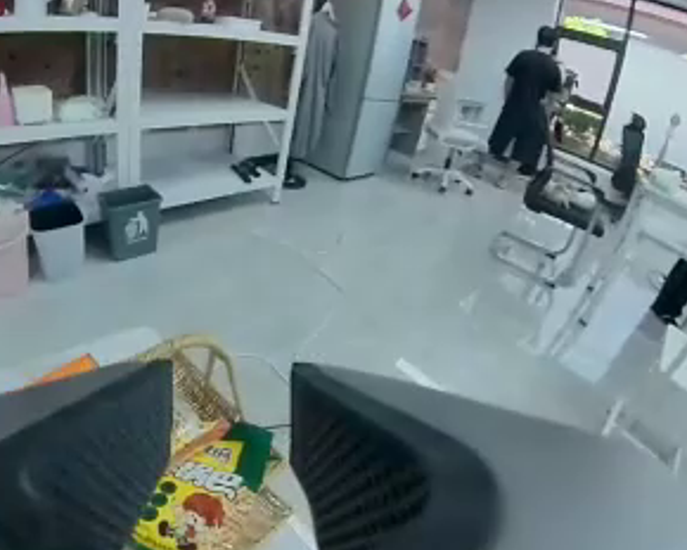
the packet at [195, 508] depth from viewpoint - 0.3 metres
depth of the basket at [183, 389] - 0.4 metres
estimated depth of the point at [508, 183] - 3.9 metres
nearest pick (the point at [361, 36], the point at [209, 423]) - the point at [209, 423]
